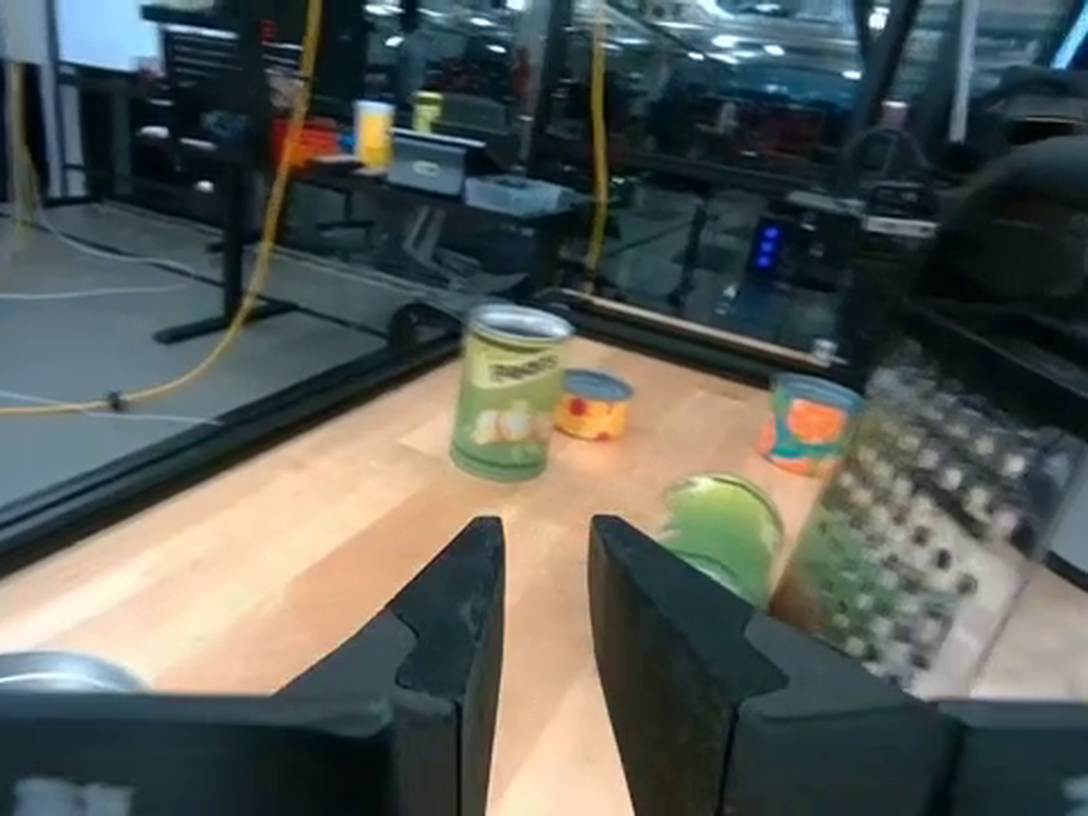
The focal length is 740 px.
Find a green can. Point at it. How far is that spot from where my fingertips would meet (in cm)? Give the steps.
Where the fingertips would meet: pixel (541, 543), depth: about 11.0 cm
Green can: pixel (515, 341), depth: about 43.7 cm
Forward = object depth - fingertip depth = 43.7 - 11.0 = 32.7 cm
Right of the fingertips: about 1.5 cm
Down from the fingertips: about -6.3 cm
Straight-line distance = sqrt(forward^2 + right^2 + down^2) = sqrt(32.7^2 + 1.5^2 + (-6.3)^2) = 33.3 cm
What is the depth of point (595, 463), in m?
0.514
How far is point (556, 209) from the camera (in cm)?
209.1
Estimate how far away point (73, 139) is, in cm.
394.1
